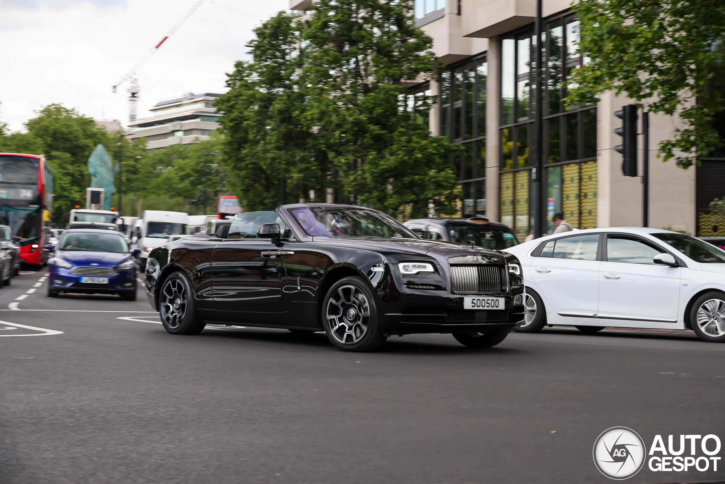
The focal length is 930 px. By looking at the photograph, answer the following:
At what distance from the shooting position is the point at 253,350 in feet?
31.2

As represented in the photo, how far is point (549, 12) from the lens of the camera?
27.8 m

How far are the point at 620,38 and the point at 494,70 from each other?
51.0 ft

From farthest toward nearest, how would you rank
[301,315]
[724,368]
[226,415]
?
[301,315]
[724,368]
[226,415]

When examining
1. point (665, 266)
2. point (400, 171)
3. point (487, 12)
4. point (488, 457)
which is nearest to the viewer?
point (488, 457)

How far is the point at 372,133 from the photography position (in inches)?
982

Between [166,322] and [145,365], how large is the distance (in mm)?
3450

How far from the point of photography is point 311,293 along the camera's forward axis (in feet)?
31.2

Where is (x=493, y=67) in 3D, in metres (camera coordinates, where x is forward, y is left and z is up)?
(31.36, -4.44, 5.89)

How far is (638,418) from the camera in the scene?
5574 mm

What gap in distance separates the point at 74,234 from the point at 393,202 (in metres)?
8.24

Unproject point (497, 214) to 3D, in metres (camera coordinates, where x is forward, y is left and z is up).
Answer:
(31.64, -4.60, 0.94)

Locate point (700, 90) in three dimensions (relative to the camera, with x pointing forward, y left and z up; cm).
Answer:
(1744, -635, 285)

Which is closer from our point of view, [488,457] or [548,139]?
[488,457]

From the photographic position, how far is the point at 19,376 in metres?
7.35

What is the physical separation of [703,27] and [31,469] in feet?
49.6

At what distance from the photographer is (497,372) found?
25.4ft

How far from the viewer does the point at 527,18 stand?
2900 cm

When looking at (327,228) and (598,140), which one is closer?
(327,228)

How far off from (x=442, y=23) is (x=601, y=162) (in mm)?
9904

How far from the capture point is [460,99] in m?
34.1

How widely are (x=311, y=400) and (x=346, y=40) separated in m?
21.2
